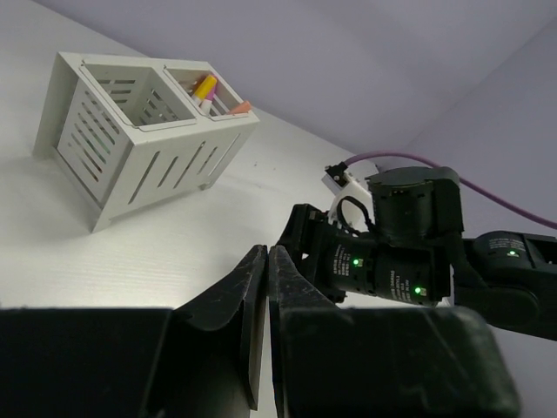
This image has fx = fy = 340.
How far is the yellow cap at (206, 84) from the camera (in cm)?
40.5
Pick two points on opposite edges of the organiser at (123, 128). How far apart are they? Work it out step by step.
Physical size ≈ 15.4 cm
Opposite edges: (141, 206), (151, 58)
Apparent size = √((151 - 141)² + (206 - 58)²) = 148 px
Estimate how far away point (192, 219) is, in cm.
43.3
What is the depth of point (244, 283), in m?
0.097
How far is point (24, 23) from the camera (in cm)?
45.7
